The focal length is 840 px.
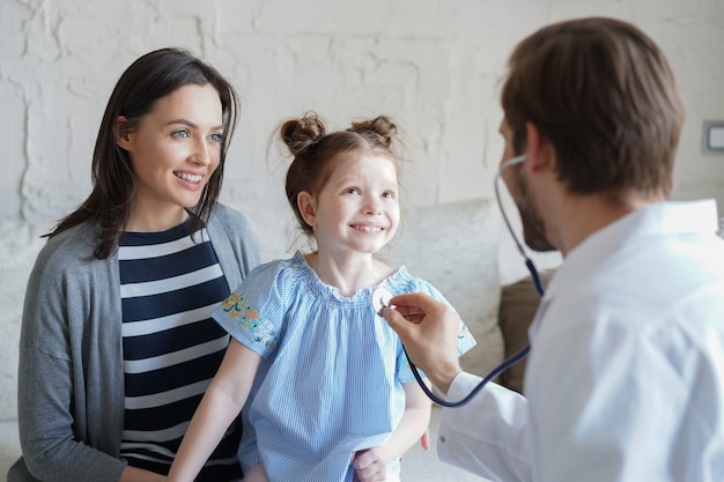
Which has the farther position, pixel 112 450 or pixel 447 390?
pixel 112 450

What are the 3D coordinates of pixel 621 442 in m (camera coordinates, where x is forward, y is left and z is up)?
(0.81, -0.25, -0.19)

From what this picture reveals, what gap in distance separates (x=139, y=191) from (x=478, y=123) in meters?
1.30

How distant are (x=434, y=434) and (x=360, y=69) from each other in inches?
41.7

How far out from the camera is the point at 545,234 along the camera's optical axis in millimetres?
1010

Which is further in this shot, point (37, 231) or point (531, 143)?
point (37, 231)

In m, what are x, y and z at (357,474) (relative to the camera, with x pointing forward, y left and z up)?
(1.39, 0.01, -0.39)

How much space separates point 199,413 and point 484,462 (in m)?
0.47

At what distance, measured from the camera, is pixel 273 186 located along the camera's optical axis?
2.44 m

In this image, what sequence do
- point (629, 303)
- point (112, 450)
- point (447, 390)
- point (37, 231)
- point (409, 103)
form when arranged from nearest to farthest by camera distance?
point (629, 303)
point (447, 390)
point (112, 450)
point (37, 231)
point (409, 103)

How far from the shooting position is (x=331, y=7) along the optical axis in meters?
2.40

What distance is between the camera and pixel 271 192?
8.00ft

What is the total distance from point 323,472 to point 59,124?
1343 mm

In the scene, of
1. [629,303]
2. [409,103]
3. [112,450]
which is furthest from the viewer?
[409,103]

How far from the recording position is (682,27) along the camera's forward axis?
269cm

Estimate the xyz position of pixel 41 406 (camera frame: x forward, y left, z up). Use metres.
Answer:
(1.47, 0.56, -0.29)

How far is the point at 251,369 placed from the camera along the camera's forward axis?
140 cm

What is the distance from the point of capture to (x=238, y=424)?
1.64 m

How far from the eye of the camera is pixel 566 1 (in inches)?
102

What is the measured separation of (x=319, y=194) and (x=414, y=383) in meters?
0.37

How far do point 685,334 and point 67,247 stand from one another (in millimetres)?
1065

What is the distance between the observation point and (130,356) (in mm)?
1519

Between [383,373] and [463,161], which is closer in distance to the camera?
[383,373]
